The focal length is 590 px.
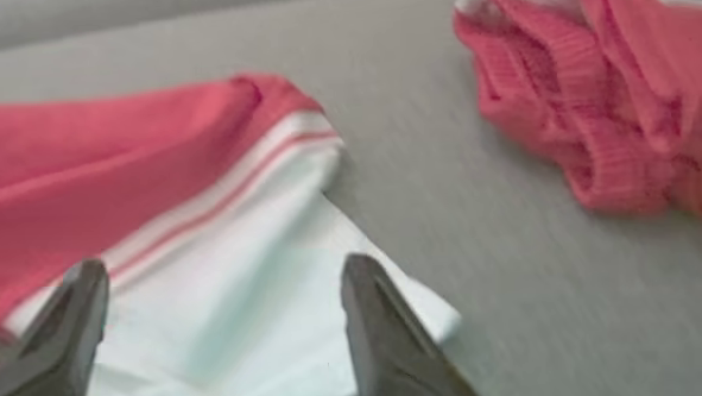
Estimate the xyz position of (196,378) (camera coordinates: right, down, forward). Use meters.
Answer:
(-0.047, 0.056, 0.173)

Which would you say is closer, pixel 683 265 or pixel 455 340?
pixel 455 340

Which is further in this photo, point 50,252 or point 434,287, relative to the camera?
point 434,287

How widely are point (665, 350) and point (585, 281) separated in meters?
0.031

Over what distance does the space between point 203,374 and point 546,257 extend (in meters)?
0.128

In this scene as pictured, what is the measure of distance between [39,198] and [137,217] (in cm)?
3.4

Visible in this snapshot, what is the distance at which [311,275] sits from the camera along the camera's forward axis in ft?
0.688

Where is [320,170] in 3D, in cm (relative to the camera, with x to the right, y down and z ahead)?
(-1.2, -1.0, 22.7)

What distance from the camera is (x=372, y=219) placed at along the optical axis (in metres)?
0.234

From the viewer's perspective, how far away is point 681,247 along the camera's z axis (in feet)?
0.769

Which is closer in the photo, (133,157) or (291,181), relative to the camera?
(133,157)

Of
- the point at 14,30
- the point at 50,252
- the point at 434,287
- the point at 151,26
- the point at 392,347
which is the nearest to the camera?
the point at 392,347

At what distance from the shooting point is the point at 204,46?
1.132 ft

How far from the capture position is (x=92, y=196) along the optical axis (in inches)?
7.40

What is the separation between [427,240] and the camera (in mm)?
227

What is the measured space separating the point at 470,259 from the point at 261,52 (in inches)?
7.11

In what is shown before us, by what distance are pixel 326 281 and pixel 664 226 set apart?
4.98 inches

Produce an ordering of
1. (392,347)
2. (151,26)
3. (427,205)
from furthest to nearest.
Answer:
(151,26) > (427,205) > (392,347)

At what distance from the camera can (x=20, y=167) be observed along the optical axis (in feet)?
0.607

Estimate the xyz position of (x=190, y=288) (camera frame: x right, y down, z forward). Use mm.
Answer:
(-52, 30, 185)

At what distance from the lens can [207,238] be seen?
204 mm

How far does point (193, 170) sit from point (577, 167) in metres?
0.149

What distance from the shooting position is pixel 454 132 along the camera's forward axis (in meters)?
0.277
